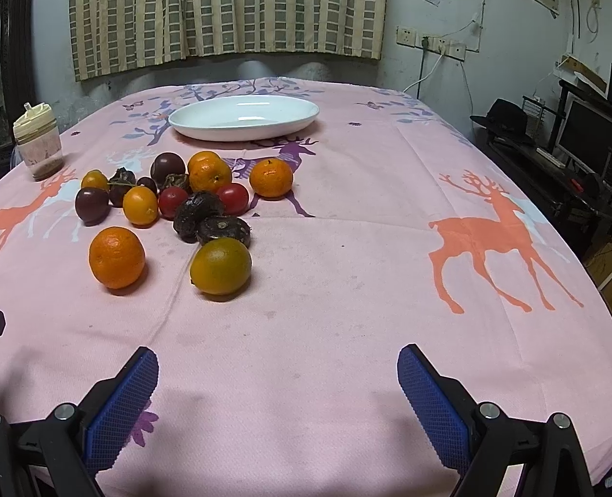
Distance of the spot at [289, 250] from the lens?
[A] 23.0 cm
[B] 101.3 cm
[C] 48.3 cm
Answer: A
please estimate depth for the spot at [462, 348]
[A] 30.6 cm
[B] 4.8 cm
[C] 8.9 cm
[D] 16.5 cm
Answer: D
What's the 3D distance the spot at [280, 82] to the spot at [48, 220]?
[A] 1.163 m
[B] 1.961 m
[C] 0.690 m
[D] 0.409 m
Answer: C
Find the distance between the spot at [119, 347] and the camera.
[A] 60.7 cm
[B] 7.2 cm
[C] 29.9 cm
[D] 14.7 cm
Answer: D
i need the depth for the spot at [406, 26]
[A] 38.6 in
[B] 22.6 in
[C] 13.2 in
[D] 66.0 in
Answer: A
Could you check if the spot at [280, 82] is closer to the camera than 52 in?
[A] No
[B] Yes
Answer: B
